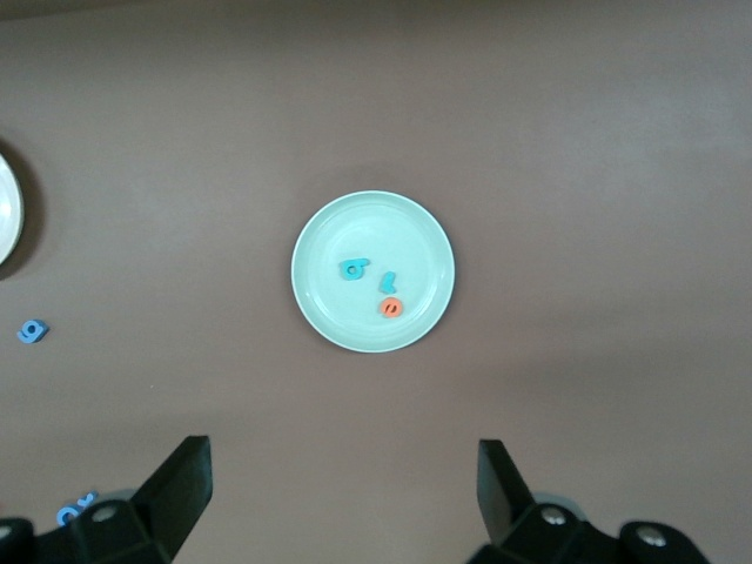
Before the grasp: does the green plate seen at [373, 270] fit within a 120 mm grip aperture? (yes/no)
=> no
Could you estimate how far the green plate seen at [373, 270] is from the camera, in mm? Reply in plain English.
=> The depth of the green plate seen at [373, 270] is 577 mm.
